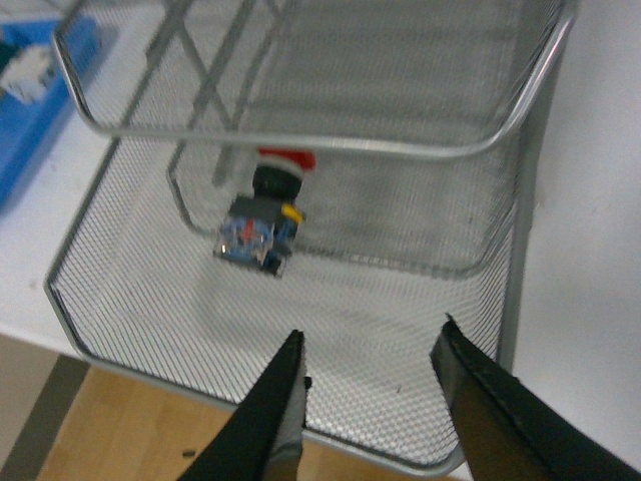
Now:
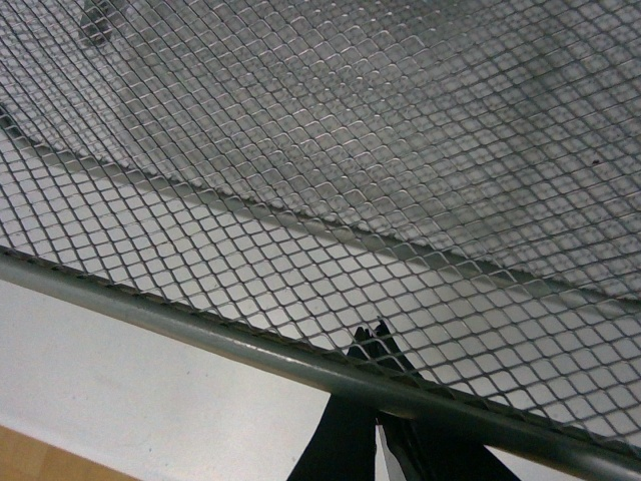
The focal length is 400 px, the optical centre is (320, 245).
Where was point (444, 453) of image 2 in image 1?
on the gripper
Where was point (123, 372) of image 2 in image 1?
[228, 351]
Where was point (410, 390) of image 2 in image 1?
on the gripper
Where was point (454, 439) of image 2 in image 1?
on the gripper
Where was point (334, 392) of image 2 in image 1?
on the gripper
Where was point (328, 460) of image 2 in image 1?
on the gripper
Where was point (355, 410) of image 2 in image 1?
on the gripper
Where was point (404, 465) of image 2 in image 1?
on the gripper
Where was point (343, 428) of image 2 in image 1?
on the gripper
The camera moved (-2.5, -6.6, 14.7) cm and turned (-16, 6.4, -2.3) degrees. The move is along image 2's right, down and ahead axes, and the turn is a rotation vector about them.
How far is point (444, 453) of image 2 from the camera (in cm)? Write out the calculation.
Same point in image 1: it moves with the camera, so can't triangulate
Depth ≈ 6.2 cm
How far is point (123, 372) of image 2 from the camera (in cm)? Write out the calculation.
Same point in image 1: (228, 351)
Lens distortion: small
Without the rotation = (228, 351) rotated by (16, -6.4, 2.3) degrees = (181, 234)
Parallax in y = 234 - 372 = -138 px
Pixels from centre = 234 - 245 = -11 px
Depth = (focal length × move down - pixels from centre × move ahead) / parallax = (400 × (-6.6) - (-11) × 14.7) / (-138) = (-2640 - (-161.7)) / (-138) = -2478.3 / (-138) = 18.0 cm
